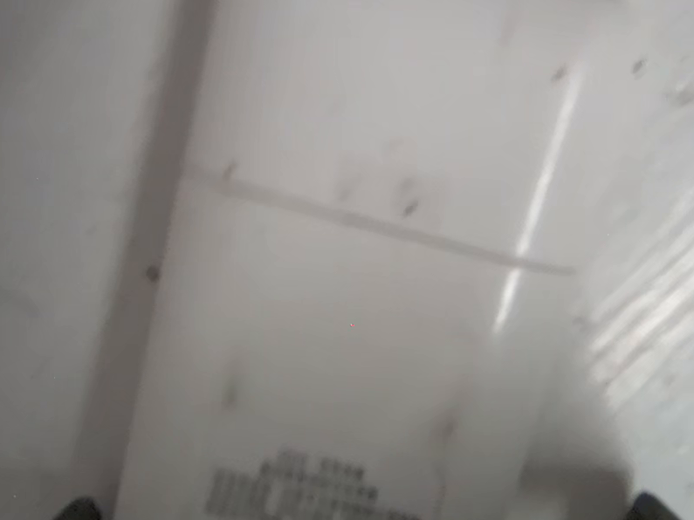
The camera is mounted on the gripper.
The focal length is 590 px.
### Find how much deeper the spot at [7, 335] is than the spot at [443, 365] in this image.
20 mm

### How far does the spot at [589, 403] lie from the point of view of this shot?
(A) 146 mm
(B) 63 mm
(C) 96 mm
C

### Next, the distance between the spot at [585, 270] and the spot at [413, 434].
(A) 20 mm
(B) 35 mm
B

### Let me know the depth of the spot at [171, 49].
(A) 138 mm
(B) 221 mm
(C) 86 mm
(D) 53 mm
C

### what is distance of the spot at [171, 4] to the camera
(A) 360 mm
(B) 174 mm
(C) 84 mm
C

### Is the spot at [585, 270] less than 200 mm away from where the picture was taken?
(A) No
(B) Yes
B

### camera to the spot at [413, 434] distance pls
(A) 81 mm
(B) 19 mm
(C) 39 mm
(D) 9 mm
A

